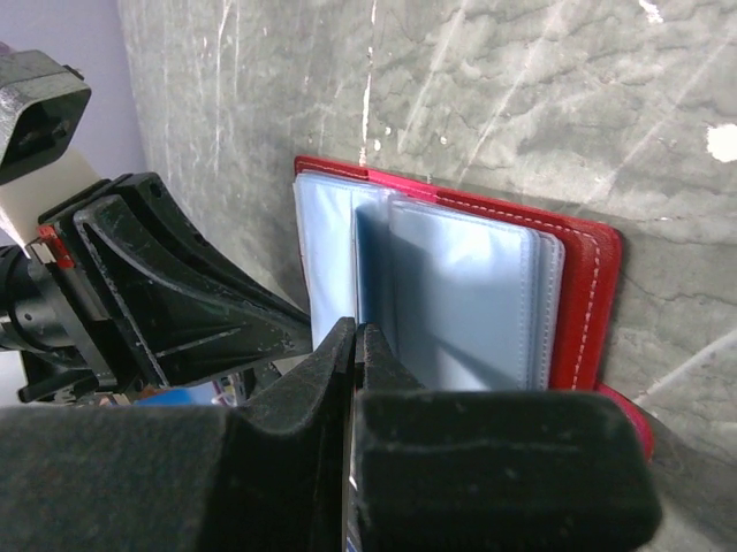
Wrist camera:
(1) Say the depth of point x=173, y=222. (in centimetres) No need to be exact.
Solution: 23 centimetres
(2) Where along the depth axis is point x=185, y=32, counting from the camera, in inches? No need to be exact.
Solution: 13 inches
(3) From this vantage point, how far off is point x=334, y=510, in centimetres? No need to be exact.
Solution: 7 centimetres
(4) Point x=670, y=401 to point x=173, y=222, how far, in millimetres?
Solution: 217 millimetres
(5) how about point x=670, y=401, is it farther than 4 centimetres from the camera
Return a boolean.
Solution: True
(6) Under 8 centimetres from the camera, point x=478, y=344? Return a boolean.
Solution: False
